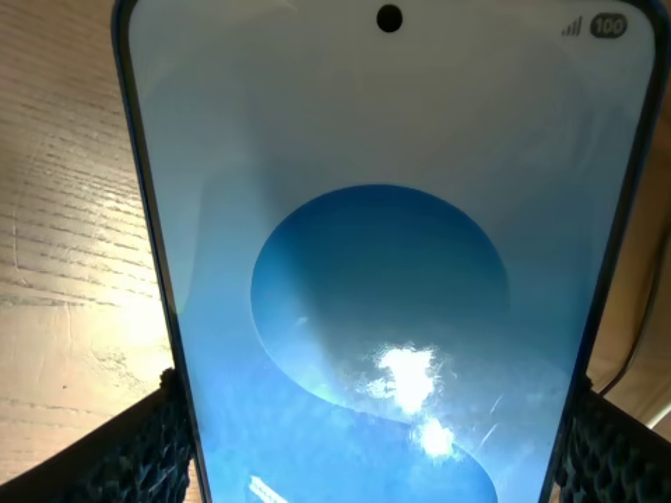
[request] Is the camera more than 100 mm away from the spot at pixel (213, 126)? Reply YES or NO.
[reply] NO
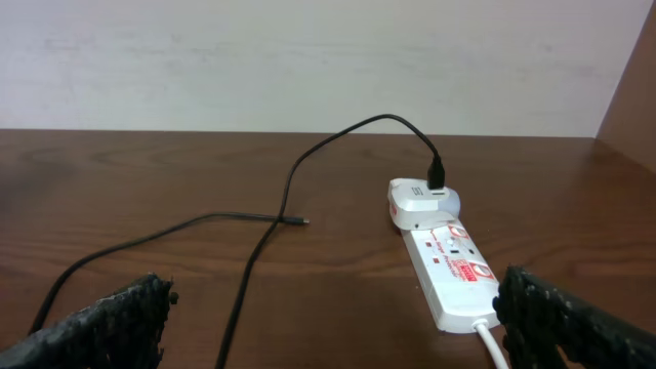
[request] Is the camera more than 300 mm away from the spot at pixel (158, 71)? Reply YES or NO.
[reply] YES
